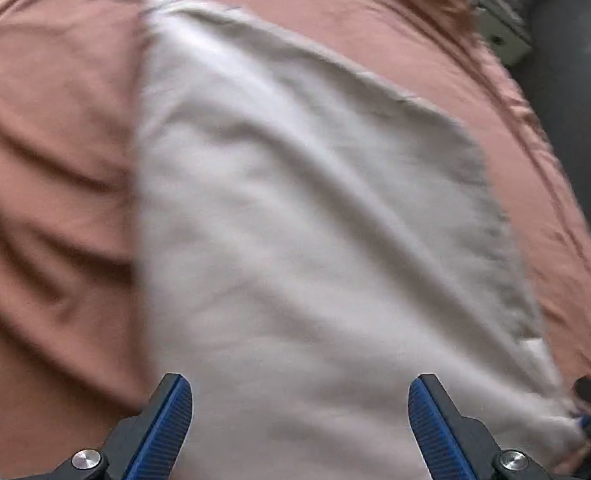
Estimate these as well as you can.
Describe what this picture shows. A pale, cream-grey piece of fabric lies on a wrinkled reddish-brown cloth, with dark gripper fingers visible at the bottom edge.
How far from the camera would you say the folded cream garment at 313,240 is? Approximately 21.3 centimeters
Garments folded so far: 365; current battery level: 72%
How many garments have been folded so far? 365 garments
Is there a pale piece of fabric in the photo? Yes, there is.
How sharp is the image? The image is rather soft and blurry, especially on the fabric.
Does point 585,321 lie beyond 70 centimeters of the camera? Reply YES or NO. NO
